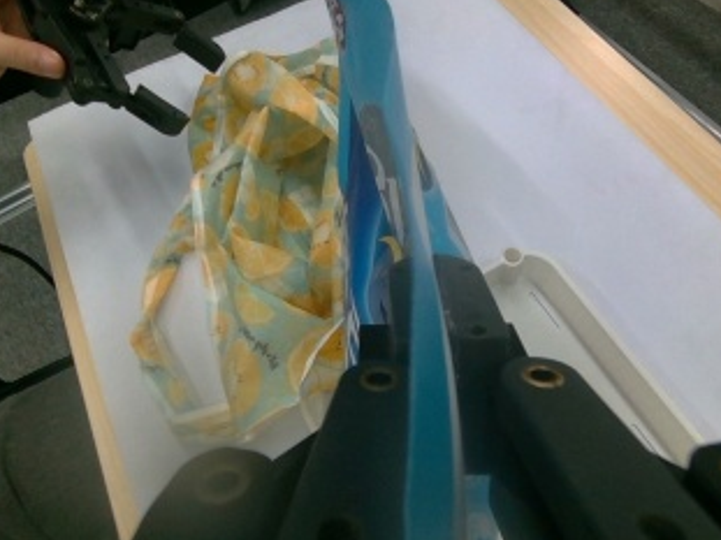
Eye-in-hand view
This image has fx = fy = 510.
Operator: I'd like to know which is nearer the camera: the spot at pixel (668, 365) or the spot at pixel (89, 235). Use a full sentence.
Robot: Between the spot at pixel (668, 365) and the spot at pixel (89, 235), the one closer to the camera is the spot at pixel (668, 365).
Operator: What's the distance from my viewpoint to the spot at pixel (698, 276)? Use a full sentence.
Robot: The spot at pixel (698, 276) is at a depth of 14.8 in.
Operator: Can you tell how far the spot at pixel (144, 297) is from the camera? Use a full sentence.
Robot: Measured from the camera, the spot at pixel (144, 297) is 17.0 in away.
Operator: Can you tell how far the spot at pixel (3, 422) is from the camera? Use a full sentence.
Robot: By my estimate, the spot at pixel (3, 422) is 20.4 in from the camera.
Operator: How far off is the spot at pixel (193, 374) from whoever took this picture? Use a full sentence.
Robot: The estimated depth of the spot at pixel (193, 374) from the camera is 15.9 in.
